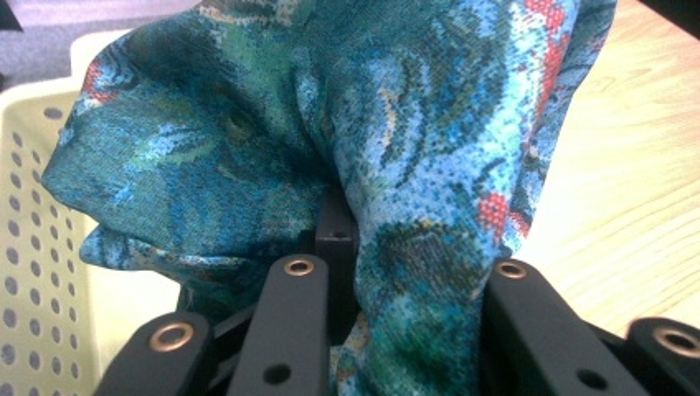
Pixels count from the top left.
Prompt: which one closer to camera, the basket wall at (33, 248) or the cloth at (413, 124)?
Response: cloth

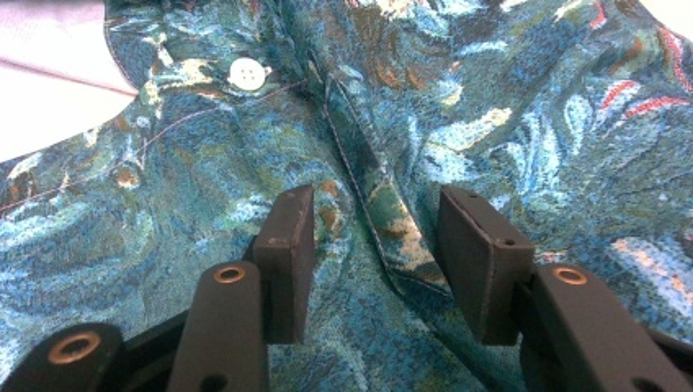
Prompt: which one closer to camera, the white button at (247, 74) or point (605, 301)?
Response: point (605, 301)

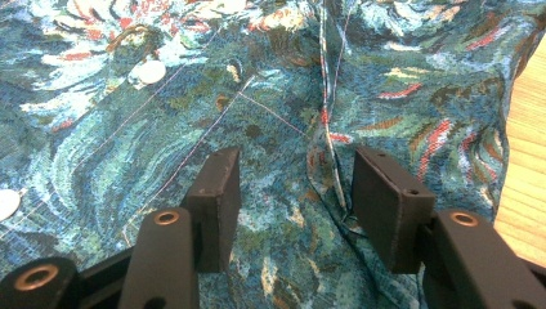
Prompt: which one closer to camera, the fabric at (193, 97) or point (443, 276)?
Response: point (443, 276)

